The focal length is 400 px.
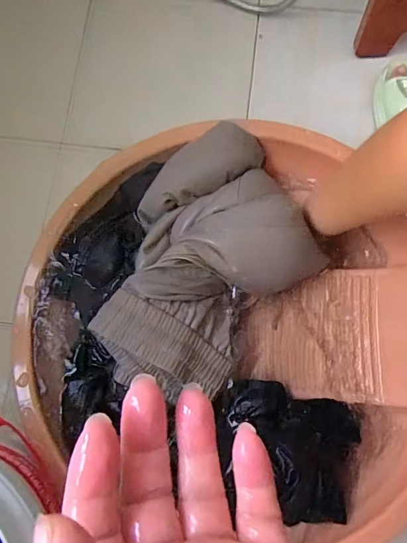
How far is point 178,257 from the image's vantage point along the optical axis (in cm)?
42.2

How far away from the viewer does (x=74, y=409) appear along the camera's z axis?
43.3cm

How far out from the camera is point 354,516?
0.403 meters

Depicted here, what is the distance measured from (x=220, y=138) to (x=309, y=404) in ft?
1.053

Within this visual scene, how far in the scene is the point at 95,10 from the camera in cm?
75.4

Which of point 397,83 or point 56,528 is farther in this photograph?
point 397,83

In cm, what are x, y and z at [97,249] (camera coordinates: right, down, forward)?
(-12.3, -2.6, 46.5)

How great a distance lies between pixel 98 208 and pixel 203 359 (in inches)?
8.45

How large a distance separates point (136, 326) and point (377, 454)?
28.9cm

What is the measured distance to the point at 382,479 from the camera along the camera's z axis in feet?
1.367

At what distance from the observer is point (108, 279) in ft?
1.507

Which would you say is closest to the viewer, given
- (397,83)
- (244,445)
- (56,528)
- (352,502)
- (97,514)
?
(56,528)

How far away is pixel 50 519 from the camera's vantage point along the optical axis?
0.334 feet

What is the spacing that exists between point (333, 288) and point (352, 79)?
0.418m

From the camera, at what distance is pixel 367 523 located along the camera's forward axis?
0.396m

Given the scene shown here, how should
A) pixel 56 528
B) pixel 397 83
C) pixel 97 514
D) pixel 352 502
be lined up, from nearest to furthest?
1. pixel 56 528
2. pixel 97 514
3. pixel 352 502
4. pixel 397 83

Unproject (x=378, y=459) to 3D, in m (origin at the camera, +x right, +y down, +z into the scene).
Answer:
(0.185, 0.199, 0.427)

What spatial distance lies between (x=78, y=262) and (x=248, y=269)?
195mm

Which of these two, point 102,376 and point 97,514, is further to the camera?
point 102,376

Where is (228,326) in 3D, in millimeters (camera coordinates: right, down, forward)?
(28, 62, 452)

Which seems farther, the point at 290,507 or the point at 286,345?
the point at 286,345

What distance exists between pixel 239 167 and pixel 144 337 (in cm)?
21.8

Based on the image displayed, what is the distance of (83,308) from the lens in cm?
45.4
